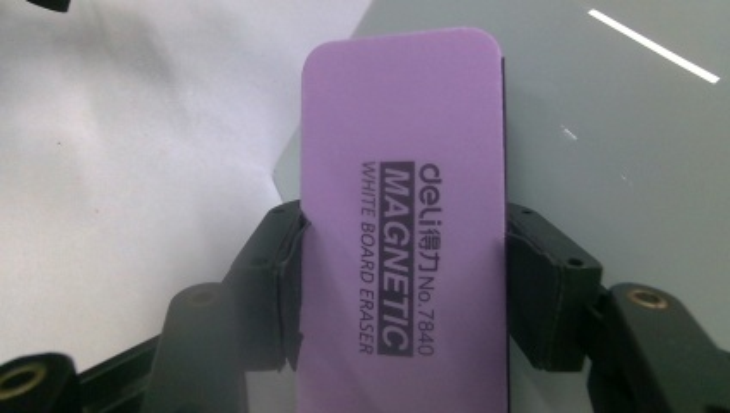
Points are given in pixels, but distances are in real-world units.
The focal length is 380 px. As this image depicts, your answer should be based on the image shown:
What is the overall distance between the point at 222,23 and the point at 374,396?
1.007 feet

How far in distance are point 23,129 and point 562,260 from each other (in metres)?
0.234

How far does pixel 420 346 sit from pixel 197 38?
0.279 metres

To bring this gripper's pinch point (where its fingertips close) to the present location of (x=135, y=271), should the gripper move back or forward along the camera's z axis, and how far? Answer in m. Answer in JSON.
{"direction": "forward", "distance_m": 0.035}

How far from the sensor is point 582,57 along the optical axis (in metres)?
0.097

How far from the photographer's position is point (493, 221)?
7.5 centimetres

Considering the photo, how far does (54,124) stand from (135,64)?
0.069 m

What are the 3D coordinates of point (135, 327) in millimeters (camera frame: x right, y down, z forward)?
(-82, 44, 134)

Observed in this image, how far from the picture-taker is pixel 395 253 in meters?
0.077

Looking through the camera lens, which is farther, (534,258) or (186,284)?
(186,284)

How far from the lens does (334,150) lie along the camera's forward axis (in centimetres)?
8.3

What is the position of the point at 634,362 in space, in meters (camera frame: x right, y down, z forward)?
(0.037, 0.022, 0.051)

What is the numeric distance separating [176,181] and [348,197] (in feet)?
0.438

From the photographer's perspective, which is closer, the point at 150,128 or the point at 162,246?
the point at 162,246

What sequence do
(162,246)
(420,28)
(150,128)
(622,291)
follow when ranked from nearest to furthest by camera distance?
(622,291), (420,28), (162,246), (150,128)

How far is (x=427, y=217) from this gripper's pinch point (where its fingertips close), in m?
0.036

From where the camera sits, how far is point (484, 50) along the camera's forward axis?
79 millimetres

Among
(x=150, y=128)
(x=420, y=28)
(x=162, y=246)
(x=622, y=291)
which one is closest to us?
(x=622, y=291)

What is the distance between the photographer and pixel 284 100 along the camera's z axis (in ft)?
0.807

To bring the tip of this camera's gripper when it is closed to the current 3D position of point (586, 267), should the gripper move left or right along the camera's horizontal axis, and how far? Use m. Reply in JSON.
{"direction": "right", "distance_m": 0.028}

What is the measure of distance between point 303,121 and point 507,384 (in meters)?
0.069

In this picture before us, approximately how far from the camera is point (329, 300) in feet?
0.262

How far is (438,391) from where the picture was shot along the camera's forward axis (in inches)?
2.90

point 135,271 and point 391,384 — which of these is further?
point 135,271

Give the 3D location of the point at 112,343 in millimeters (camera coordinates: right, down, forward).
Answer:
(-87, 48, 129)

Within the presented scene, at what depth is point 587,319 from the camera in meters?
0.064

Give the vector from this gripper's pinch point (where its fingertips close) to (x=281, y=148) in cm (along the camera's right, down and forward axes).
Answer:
(-5.6, -3.9, 10.1)
